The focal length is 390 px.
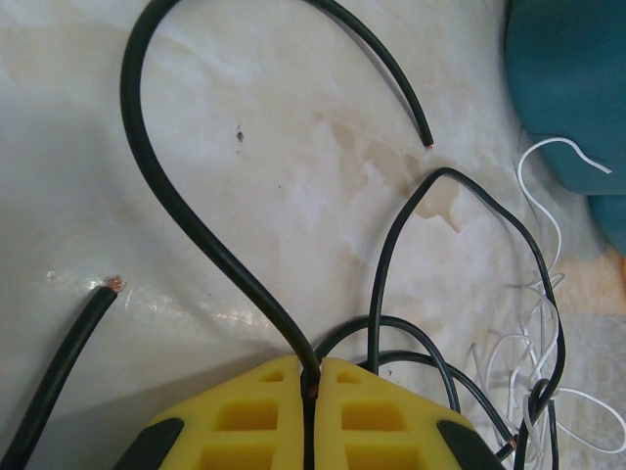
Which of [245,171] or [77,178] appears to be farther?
[245,171]

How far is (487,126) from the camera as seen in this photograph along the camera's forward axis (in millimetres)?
181

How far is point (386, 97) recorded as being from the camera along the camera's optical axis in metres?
0.13

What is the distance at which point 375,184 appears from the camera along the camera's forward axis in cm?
12.3

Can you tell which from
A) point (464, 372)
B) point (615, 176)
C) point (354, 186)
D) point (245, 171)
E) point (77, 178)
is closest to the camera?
point (77, 178)

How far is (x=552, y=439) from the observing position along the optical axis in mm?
219

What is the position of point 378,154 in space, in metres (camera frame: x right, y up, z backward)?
(0.023, 0.027, -0.124)

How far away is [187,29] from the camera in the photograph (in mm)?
81

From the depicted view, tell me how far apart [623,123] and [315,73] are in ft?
0.49

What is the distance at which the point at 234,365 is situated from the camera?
0.09 m

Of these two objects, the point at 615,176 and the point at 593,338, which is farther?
the point at 593,338

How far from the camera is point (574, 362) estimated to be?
272 mm

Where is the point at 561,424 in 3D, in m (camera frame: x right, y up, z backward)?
(0.167, -0.122, -0.249)

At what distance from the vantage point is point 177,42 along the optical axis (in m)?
0.08

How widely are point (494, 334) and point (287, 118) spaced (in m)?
0.15

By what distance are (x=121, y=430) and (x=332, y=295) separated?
0.06m

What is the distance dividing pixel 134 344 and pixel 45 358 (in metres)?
0.01

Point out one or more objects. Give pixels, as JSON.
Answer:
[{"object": "looped black cable", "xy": [132, 88]}]
